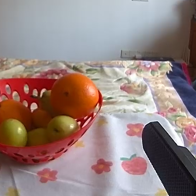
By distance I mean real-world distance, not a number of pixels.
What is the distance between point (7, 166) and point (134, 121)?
0.288m

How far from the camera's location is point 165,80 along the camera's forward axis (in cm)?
132.1

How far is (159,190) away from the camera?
1.073 feet

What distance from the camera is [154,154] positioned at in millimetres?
105

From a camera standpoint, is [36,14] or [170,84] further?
[36,14]

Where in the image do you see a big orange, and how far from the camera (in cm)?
(74, 95), 33.7 cm

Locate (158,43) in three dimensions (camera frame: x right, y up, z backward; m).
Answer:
(0.653, 0.551, -2.200)

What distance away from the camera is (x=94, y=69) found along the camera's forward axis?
55.03 inches

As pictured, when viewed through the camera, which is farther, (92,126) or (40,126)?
(92,126)

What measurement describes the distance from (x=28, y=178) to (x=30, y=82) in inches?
8.68

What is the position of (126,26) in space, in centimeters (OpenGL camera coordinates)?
(30.0, 71.0, -211.0)

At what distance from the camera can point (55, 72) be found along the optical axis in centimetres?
133.3

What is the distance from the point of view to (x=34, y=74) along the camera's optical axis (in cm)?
130.9

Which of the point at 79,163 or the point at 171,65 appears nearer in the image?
the point at 79,163

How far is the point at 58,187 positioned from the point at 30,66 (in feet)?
3.964

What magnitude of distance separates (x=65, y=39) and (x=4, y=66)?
955 mm

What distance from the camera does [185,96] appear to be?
1157 millimetres

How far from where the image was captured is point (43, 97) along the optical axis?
0.409 metres
